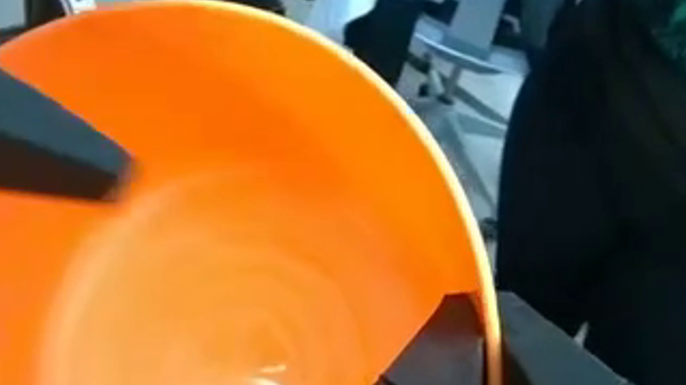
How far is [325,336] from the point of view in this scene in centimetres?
14.7

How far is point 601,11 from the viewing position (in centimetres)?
70.7

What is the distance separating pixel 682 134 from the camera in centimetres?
65.5

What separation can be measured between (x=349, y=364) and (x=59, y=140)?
7.4cm

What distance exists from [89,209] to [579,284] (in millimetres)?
782

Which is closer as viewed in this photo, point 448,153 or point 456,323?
point 456,323

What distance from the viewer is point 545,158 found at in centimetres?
81.7

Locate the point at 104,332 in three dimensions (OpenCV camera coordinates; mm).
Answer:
(-52, 31, 159)

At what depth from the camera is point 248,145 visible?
143mm

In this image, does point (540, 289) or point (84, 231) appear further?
point (540, 289)

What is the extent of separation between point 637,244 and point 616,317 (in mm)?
100

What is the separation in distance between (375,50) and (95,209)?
4.846 feet

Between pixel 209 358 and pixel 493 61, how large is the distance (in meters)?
1.520

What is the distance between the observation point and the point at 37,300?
15.5 centimetres

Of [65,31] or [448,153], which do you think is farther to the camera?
[448,153]

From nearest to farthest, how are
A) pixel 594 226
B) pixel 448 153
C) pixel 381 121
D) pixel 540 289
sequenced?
pixel 381 121
pixel 594 226
pixel 540 289
pixel 448 153

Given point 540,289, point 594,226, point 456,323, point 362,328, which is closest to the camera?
point 456,323

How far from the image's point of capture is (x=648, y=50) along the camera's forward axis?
0.661 metres

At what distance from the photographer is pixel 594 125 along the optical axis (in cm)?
74.0

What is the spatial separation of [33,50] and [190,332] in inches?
2.60

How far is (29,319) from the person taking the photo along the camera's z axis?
0.155 m

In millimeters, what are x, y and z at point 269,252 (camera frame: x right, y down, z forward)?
(-15, 13, 152)

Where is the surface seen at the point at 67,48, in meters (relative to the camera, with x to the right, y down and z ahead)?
(-0.049, -0.026, 0.130)
